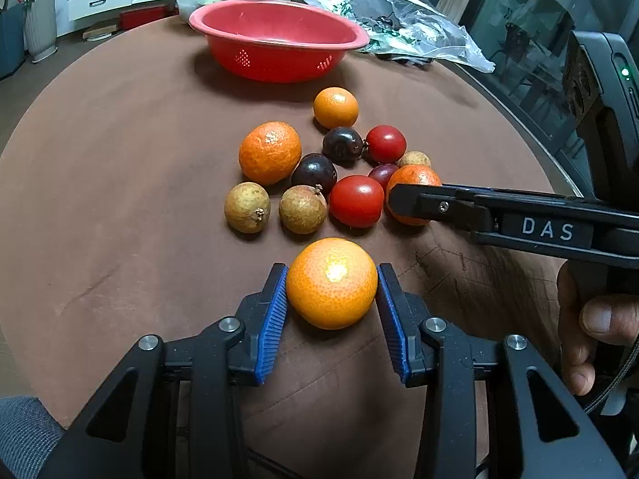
Query: Is the width of the rough mandarin at [333, 275] above 2 centimetres?
Result: yes
Query: Please report the distance between the lens and the speckled brown fruit at [246, 202].
Result: ~13.4 centimetres
Query: From the camera, how far is the red colander bowl at [278, 42]?
Result: ~19.2 centimetres
